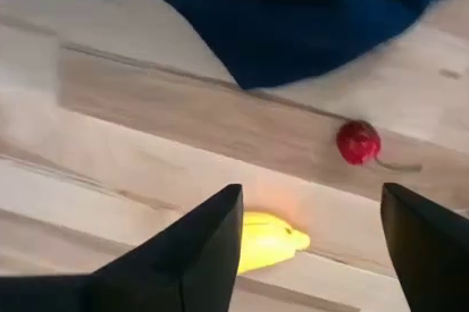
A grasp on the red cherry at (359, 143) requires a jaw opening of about 23 mm.
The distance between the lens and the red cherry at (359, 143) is 186 mm.
